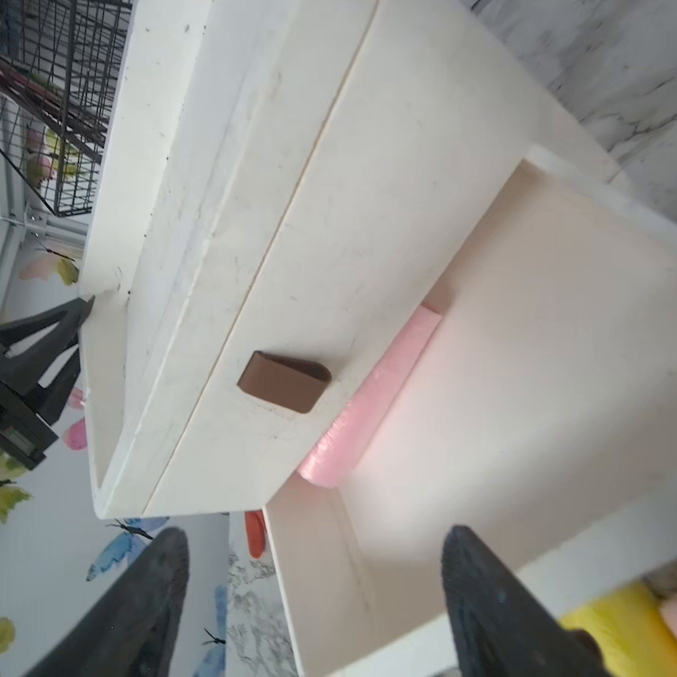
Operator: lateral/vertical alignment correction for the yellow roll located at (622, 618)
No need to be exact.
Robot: right by 152 mm, then down by 109 mm
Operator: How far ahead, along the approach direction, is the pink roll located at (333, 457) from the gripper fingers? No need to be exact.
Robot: about 127 mm
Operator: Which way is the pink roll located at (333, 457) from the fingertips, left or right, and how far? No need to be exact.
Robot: right by 18 mm
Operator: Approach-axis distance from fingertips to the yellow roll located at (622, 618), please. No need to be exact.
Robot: about 46 mm
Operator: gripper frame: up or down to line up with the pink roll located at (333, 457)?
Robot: down
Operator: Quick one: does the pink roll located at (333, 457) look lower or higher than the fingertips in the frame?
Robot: higher
